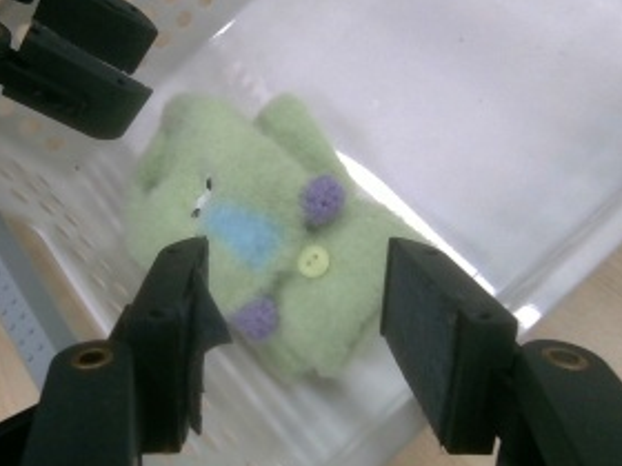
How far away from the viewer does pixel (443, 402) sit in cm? About 7.6 cm.
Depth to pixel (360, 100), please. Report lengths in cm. About 22.5 cm.
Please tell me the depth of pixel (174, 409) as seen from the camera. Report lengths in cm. About 6.8 cm.
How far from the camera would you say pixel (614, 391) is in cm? About 6.5 cm.
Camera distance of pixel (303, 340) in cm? About 16.2 cm.
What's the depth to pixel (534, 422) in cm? About 6.4 cm.
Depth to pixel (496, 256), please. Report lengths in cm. About 19.2 cm.
